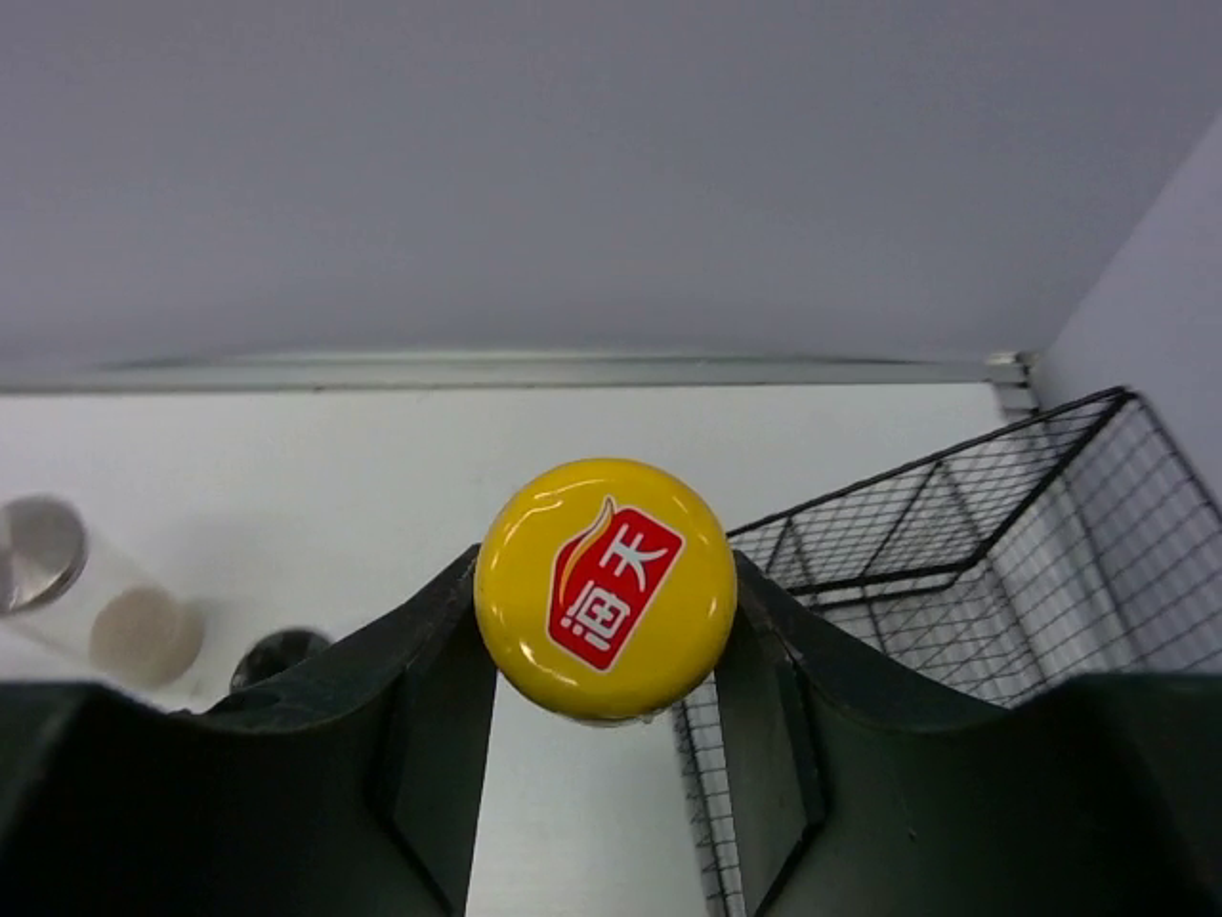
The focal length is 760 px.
Before the grasp: does the yellow cap fit within a 1.5 cm grip aperture? Return a boolean.
=> False
What's the range from the camera to the yellow cap? Report lengths in centimetres. Leave out the unit.
=> 9.9
